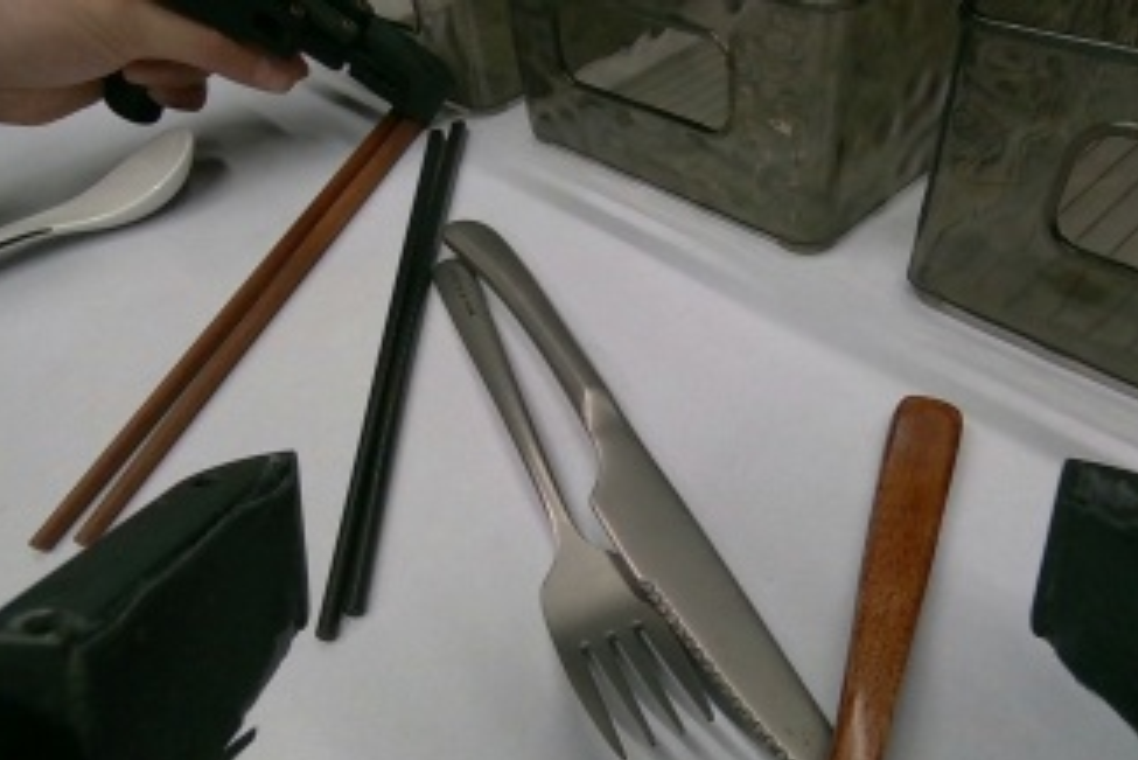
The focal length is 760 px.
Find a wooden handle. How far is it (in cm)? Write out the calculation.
Pixel: (894, 562)
Opposite edges: (855, 616), (916, 629)
Span in the image = √((916 - 855)² + (629 - 616)²) = 62 px
Physical span ≈ 1.2 cm
Distance from the camera = focal length × physical span / span in the image = 760 × 1.2 / 62 = 14.7 cm
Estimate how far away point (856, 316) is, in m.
0.221
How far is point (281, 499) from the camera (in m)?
0.081
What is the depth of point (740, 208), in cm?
25.3
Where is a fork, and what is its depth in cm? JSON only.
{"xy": [586, 607], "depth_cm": 16.8}
